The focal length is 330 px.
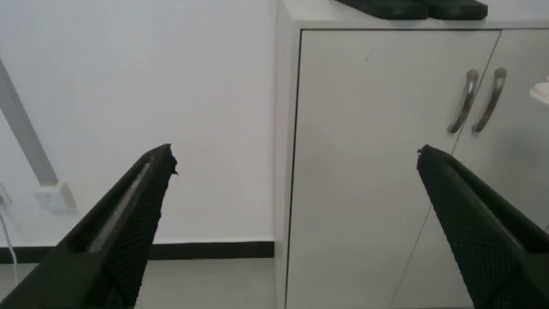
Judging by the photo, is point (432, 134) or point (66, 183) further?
point (66, 183)

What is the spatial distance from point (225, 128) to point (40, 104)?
339 mm

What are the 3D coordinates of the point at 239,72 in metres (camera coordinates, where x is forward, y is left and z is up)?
(0.587, 0.061, 0.144)

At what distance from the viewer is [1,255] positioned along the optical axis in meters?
0.79

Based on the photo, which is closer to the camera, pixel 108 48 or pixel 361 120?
pixel 361 120

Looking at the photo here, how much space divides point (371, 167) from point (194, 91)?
0.35 meters

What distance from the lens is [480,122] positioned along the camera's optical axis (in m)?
0.39

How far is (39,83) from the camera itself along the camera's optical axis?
57.5cm

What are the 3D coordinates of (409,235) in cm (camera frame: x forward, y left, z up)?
(51.2, -21.3, -12.7)

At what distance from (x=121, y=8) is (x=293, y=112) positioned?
356 millimetres

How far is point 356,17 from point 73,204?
2.322 feet

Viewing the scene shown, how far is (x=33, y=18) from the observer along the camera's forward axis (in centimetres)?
52.1

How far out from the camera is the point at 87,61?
56.0cm

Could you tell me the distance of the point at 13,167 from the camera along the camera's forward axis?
0.66 m

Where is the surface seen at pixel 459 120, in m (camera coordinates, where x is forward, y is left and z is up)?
(0.383, -0.216, 0.039)

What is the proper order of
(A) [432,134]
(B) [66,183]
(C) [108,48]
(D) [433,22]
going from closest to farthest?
(D) [433,22]
(A) [432,134]
(C) [108,48]
(B) [66,183]

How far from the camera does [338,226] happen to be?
0.48 meters

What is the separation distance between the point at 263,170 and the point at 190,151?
157 mm

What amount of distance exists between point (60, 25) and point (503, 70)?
62.8 centimetres

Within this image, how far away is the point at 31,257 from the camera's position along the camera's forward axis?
798mm

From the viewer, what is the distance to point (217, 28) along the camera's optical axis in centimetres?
54.7

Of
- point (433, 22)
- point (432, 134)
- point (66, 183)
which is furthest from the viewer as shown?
point (66, 183)

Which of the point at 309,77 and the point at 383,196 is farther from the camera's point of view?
the point at 383,196
